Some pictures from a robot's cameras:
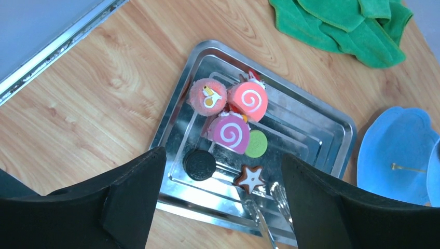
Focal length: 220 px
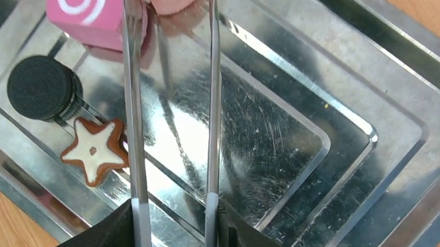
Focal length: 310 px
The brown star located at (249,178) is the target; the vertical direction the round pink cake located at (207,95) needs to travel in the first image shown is down.
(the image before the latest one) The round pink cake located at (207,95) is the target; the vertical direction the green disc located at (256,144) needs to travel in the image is up.
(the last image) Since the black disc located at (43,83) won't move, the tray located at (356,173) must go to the left in the image to meet it.
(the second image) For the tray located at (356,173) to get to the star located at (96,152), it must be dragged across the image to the left.
